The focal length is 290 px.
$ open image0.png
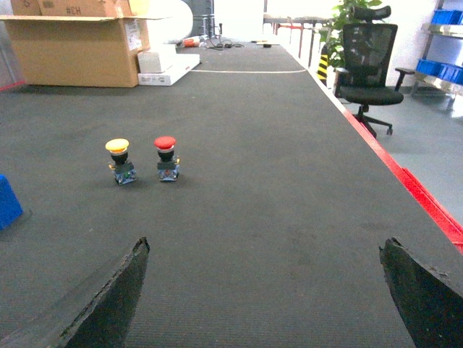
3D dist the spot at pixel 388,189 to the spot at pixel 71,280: 53 cm
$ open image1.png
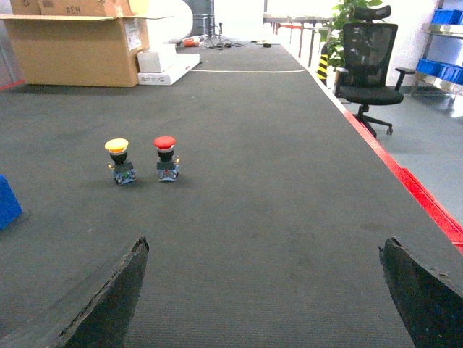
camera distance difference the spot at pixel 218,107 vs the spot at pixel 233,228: 52 cm
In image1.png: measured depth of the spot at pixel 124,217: 46 cm
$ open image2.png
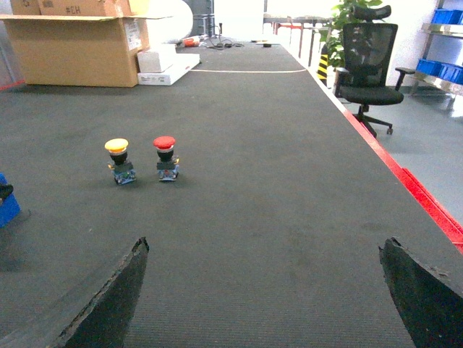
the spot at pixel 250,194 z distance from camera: 52 cm
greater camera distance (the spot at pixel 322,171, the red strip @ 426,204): the spot at pixel 322,171
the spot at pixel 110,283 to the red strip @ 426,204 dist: 56 cm
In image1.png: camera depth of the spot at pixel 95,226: 44 cm
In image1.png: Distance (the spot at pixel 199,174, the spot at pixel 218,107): 44 cm
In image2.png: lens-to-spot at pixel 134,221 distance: 45 cm
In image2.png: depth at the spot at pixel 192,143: 70 cm
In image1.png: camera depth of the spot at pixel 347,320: 31 cm
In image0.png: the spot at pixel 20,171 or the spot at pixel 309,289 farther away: the spot at pixel 20,171
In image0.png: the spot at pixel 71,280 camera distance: 35 cm
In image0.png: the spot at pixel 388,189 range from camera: 54 cm
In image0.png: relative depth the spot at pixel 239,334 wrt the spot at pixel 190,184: -24 cm
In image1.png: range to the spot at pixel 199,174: 57 cm
